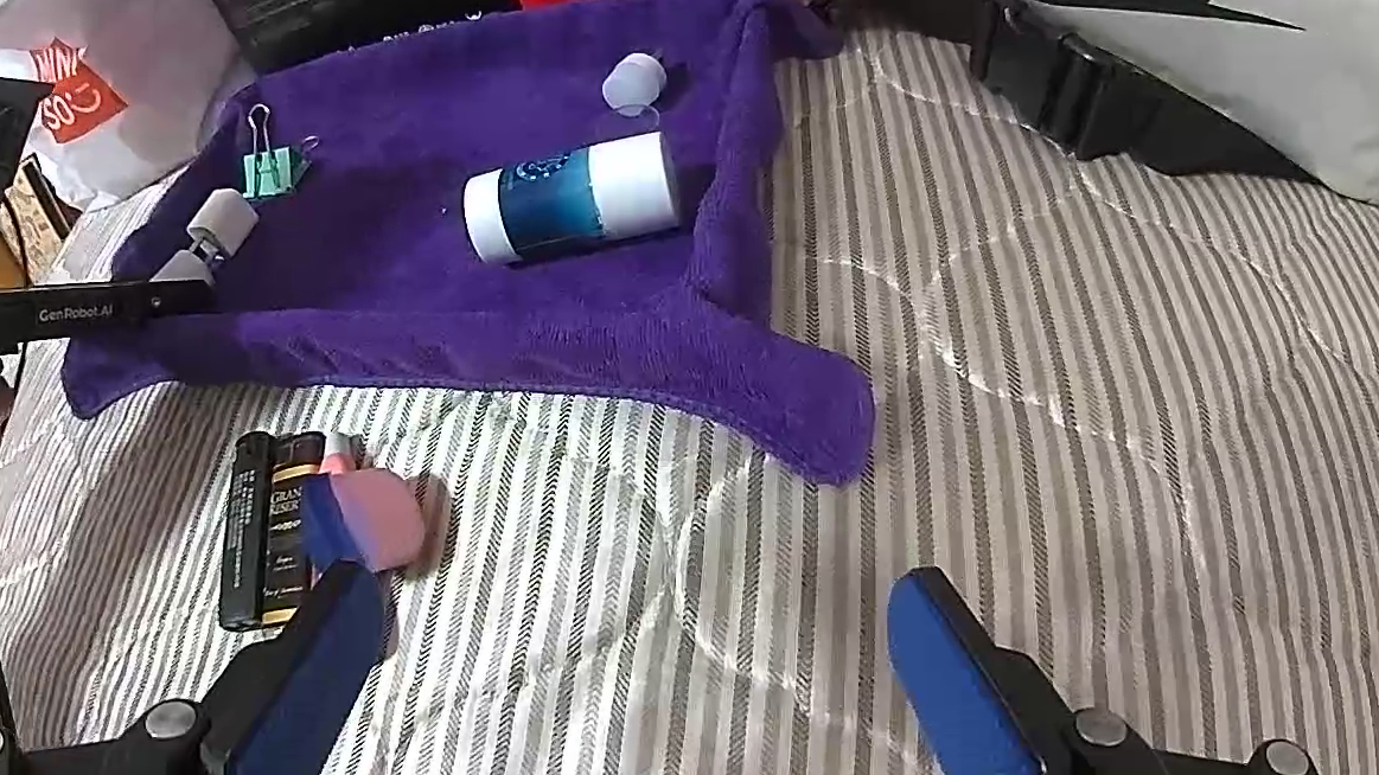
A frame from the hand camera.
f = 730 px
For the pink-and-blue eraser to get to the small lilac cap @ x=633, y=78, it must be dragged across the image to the right.
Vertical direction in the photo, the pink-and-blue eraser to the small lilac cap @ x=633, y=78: up.
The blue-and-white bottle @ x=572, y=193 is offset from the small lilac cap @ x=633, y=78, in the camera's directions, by 21mm left, 68mm down and 56mm back.
